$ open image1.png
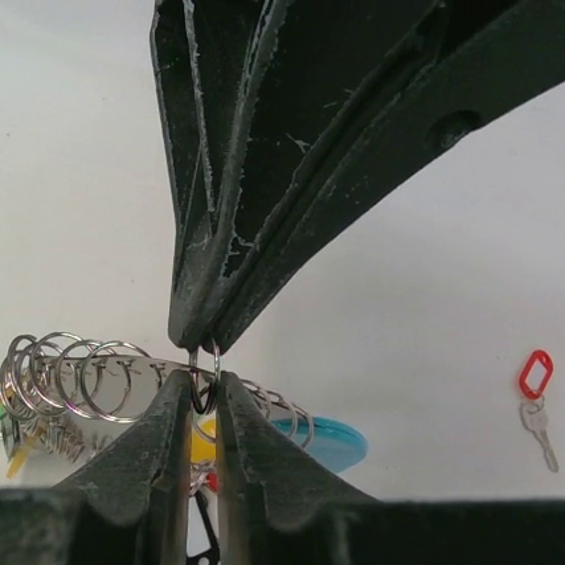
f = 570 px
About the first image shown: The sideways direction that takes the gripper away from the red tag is left.
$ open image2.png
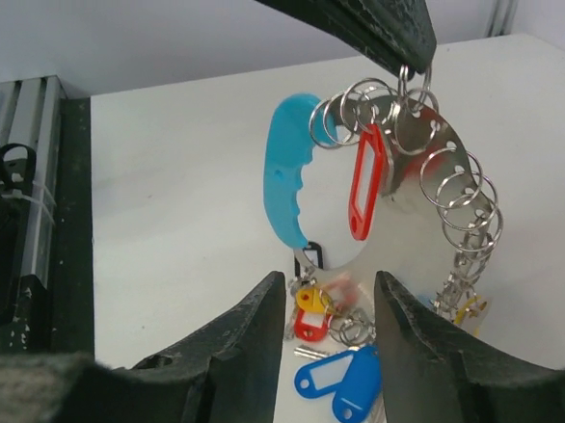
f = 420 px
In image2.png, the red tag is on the right.
